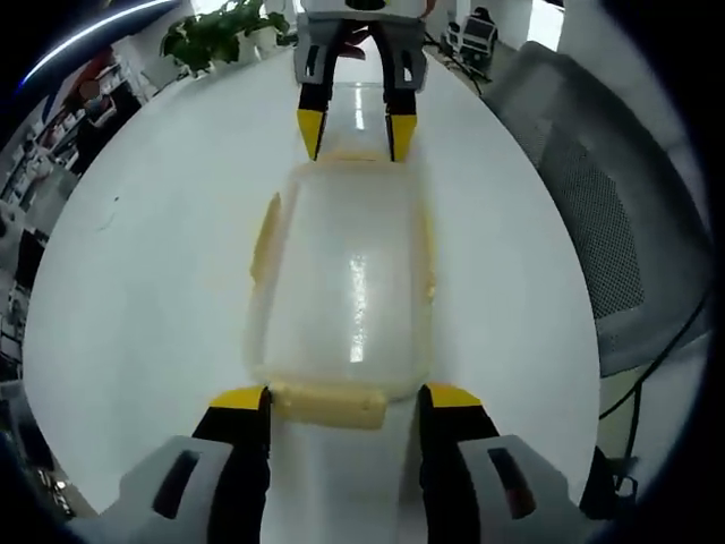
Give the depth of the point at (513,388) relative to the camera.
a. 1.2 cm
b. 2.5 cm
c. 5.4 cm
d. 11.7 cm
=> d
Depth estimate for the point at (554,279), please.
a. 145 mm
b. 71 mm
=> a
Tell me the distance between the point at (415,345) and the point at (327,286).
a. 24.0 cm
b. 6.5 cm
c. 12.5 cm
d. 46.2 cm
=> b
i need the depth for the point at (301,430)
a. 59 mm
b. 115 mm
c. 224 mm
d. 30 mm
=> b
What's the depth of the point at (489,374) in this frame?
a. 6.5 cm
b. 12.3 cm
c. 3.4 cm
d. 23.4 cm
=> b
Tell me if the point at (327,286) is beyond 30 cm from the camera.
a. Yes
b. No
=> b
